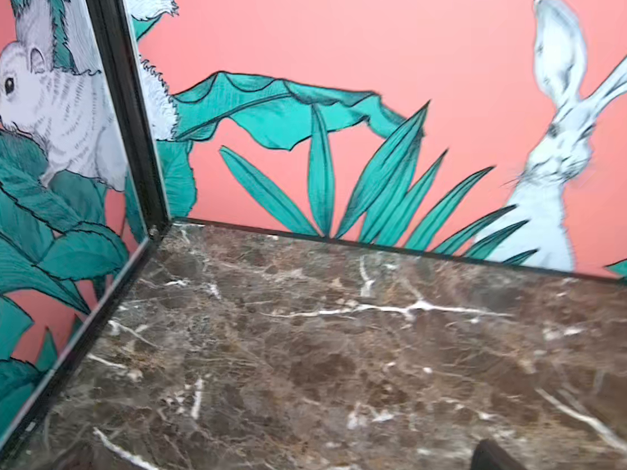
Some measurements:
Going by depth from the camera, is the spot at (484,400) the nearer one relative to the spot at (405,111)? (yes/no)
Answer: Yes.
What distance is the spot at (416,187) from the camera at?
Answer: ~0.509 m.
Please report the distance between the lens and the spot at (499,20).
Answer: ~0.402 m.
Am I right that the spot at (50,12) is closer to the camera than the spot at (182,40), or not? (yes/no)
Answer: Yes.
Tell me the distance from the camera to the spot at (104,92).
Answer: ~0.446 m.
